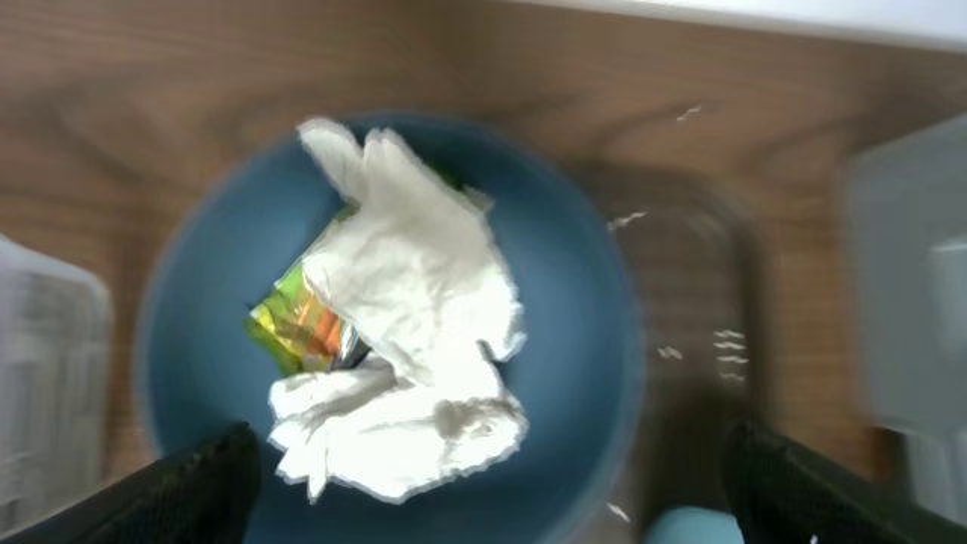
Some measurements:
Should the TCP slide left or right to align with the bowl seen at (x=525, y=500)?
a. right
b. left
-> a
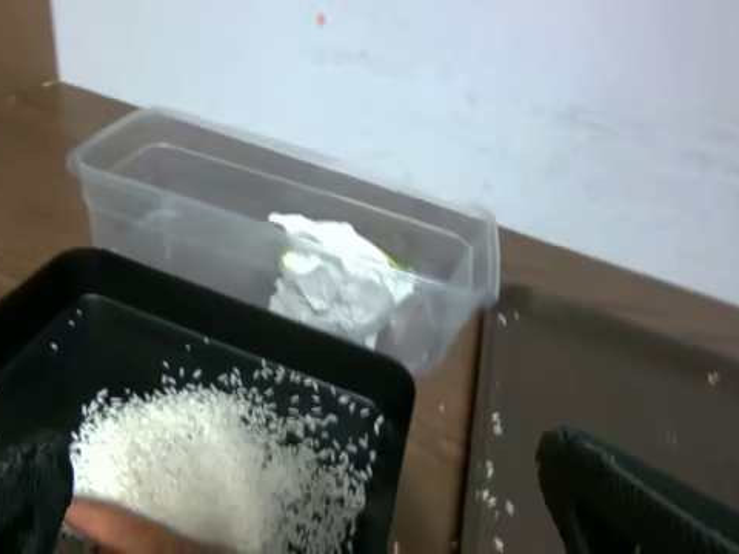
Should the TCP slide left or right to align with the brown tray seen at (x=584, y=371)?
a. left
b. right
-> b
